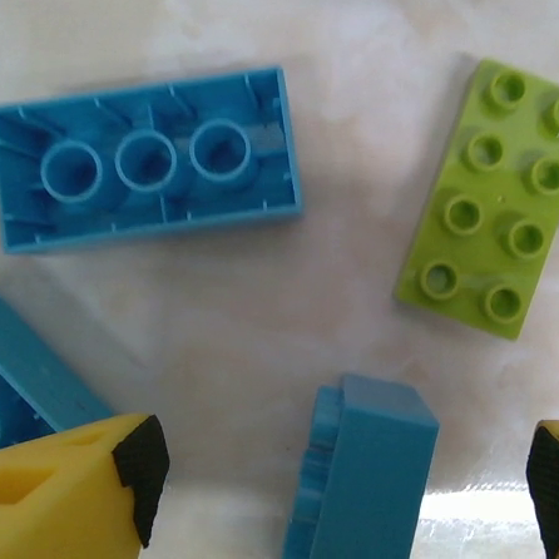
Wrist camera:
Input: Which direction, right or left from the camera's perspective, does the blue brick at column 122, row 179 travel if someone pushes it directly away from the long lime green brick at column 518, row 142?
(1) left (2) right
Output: 1
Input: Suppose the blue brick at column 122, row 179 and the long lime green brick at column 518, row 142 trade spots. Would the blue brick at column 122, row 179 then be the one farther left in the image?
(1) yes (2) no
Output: 2
